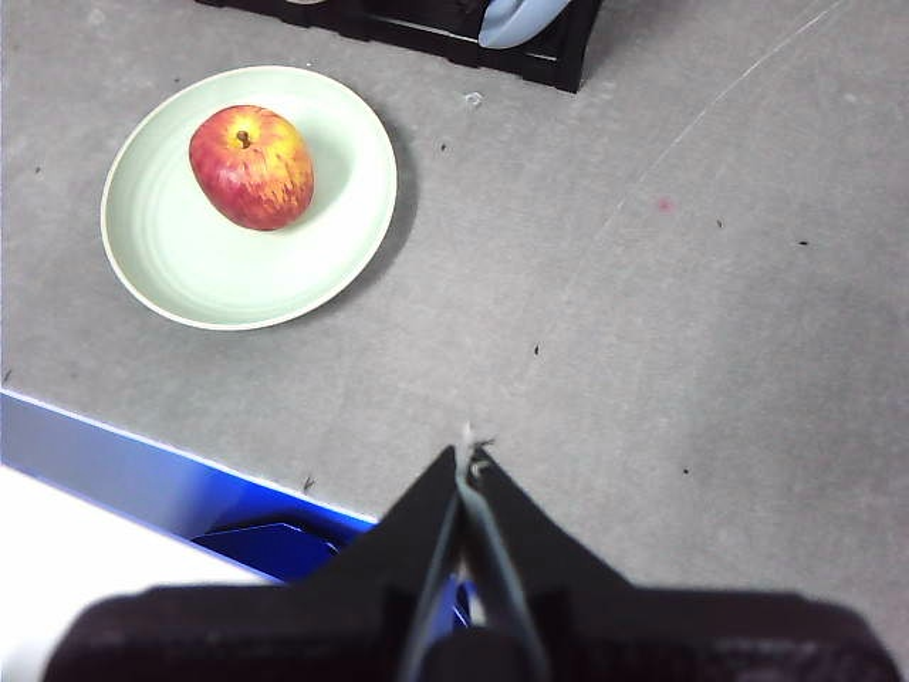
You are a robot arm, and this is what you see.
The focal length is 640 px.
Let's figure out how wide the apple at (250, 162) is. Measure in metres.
Approximately 0.068 m.
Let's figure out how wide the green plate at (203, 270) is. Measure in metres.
Approximately 0.198 m.
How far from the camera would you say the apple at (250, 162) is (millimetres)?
Approximately 380 mm.
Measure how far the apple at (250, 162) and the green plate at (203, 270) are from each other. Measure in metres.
Approximately 0.089 m.
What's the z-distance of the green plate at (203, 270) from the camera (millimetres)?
Approximately 428 mm.
